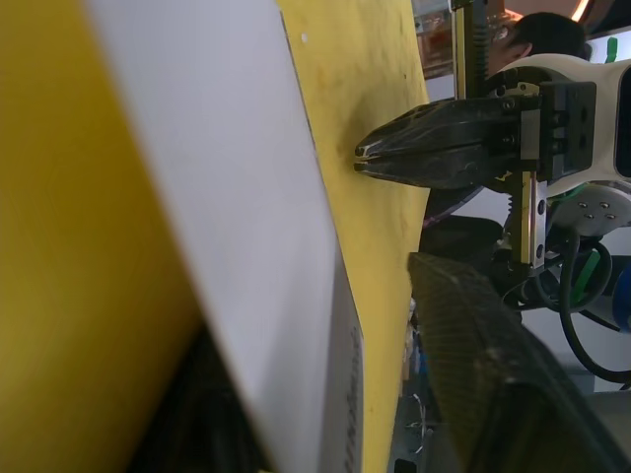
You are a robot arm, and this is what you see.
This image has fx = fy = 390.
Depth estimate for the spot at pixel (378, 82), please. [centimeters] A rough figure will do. Roughly 17 cm.
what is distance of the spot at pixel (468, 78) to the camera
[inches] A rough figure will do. It's about 7 in away.
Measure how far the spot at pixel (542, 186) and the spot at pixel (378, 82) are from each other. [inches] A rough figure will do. About 3 in, straight-line.
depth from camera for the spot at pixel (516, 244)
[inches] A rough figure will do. Roughly 7 in from the viewpoint.
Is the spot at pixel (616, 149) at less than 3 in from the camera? no
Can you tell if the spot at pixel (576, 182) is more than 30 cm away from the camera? no
